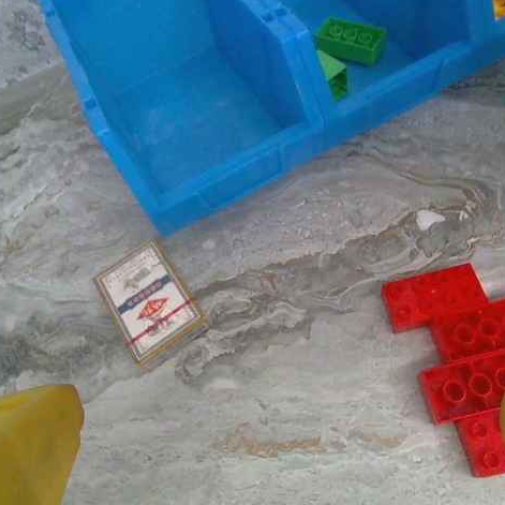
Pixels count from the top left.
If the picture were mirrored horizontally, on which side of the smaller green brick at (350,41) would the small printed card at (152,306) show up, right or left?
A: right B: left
A
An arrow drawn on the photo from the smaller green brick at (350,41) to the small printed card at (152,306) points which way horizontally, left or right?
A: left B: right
A
